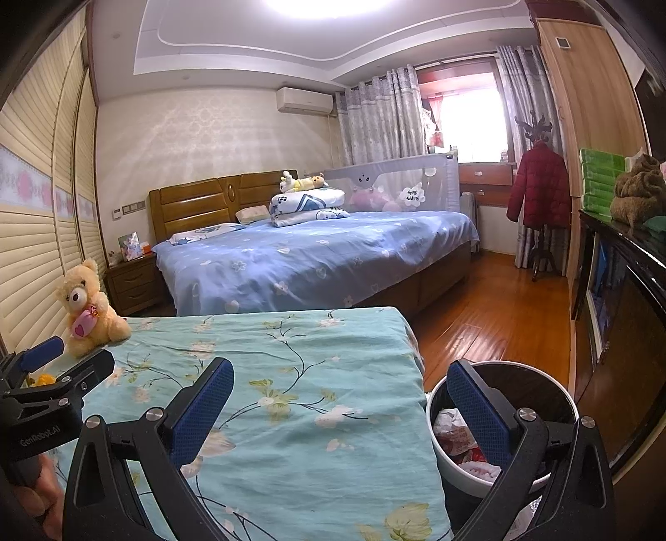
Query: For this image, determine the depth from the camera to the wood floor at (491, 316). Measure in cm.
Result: 125.1 centimeters
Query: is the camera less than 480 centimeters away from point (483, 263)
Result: Yes
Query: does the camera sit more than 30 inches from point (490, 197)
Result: Yes
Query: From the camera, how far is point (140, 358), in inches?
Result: 13.8 inches
